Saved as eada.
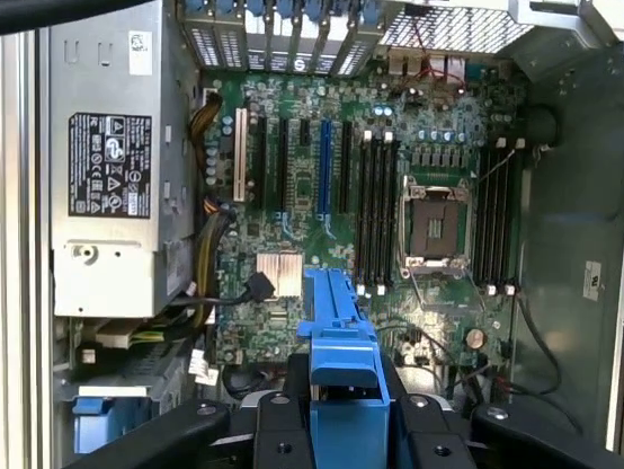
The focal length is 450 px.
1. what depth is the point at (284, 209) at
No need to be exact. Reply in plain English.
Roughly 0.43m from the viewpoint.
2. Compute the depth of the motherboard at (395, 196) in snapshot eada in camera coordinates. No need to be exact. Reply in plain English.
Roughly 0.45m from the viewpoint.
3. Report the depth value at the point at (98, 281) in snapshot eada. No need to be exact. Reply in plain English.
That's 0.28m.
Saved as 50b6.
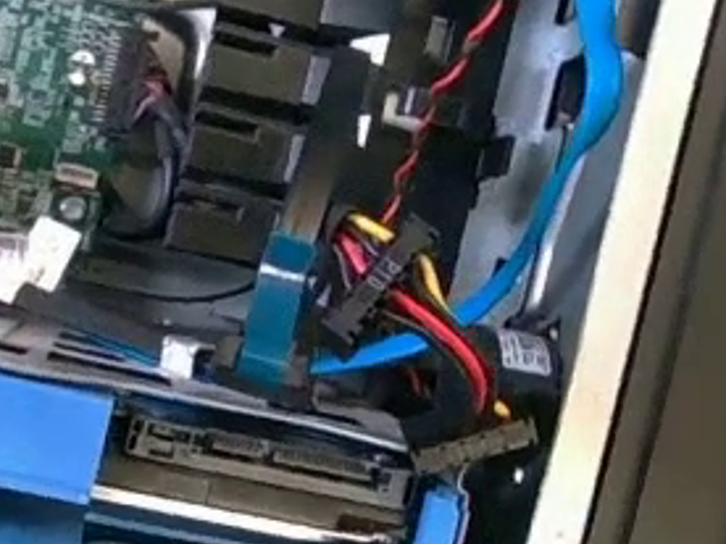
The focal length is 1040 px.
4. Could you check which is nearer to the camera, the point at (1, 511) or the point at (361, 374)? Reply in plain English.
the point at (1, 511)
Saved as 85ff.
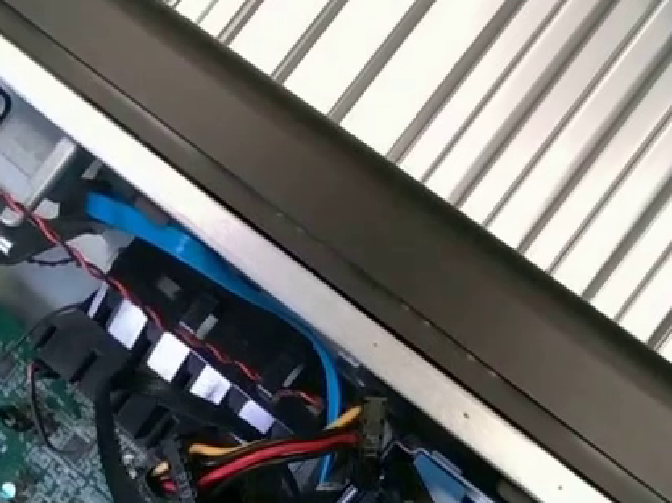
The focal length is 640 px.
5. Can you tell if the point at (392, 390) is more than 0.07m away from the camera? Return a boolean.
True
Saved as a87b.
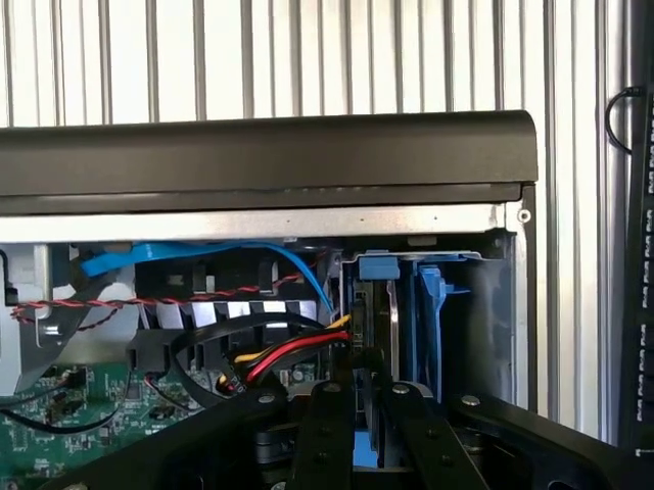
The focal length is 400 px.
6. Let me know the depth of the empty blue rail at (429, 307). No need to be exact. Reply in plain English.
About 0.19m.
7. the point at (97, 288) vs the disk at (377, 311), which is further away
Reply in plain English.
The point at (97, 288) is farther.
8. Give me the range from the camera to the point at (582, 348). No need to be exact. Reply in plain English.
I'd say 0.32m.
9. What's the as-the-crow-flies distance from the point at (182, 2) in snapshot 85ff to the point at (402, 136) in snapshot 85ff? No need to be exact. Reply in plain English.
Roughly 0.15m.
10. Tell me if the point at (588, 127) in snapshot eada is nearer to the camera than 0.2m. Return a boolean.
False
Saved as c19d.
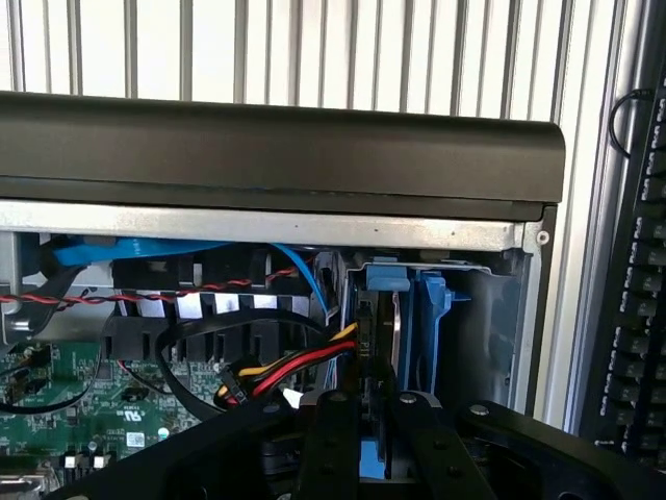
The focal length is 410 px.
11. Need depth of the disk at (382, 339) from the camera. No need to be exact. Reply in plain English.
The disk at (382, 339) sits about 0.17m away.
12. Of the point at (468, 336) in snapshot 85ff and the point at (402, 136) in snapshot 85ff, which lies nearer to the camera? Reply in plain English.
The point at (468, 336) in snapshot 85ff is the nearer one.
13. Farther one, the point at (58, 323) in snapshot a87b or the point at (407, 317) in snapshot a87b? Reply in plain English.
The point at (407, 317) in snapshot a87b is the more distant one.
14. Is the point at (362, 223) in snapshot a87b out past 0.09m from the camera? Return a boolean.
True
